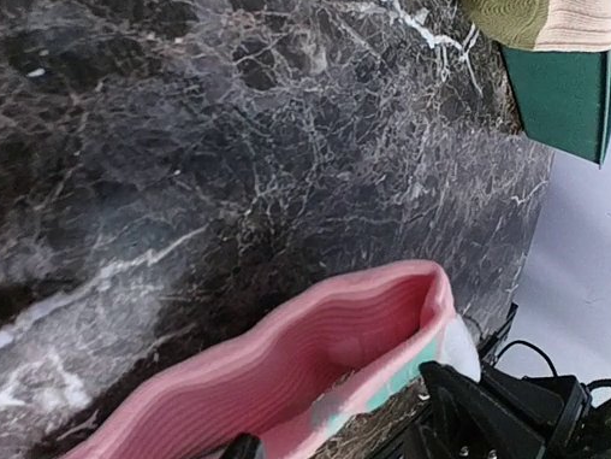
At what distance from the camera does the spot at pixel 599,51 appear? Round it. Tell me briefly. I'd estimate 18cm.
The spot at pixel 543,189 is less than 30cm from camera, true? Nope
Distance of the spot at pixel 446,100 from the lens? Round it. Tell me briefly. 22cm, roughly.
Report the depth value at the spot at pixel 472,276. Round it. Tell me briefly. It's roughly 37cm from the lens.
